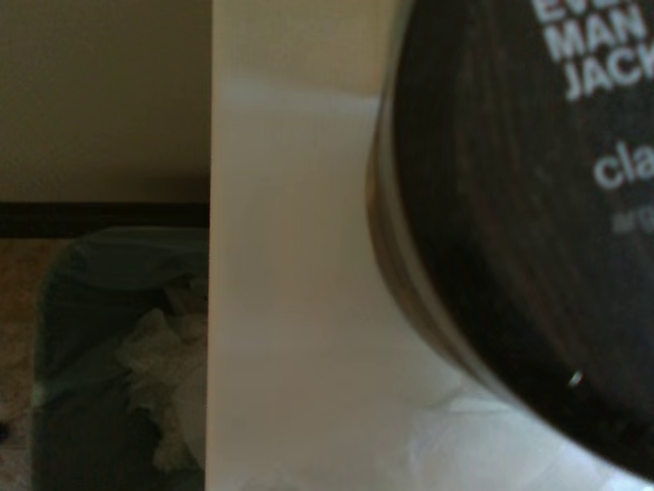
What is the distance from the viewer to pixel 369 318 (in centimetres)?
17.0

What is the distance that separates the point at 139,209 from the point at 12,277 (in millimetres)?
260

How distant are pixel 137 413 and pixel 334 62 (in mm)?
750

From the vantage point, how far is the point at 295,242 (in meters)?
0.171

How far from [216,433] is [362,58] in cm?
11.1

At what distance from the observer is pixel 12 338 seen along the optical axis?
985 mm

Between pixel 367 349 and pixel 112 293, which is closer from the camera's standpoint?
pixel 367 349

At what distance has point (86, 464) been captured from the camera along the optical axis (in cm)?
68.7

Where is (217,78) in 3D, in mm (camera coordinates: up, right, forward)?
(48, -33, 173)

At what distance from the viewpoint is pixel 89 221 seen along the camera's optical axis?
37.76 inches

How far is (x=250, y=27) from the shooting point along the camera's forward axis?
6.83 inches

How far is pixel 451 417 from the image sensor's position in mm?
168

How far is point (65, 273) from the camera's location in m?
0.624

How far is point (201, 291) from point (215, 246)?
702mm

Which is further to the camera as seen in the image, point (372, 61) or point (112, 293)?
point (112, 293)

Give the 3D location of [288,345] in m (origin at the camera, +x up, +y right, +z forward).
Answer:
(-0.027, -0.013, 0.169)

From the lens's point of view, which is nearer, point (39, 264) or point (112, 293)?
point (112, 293)
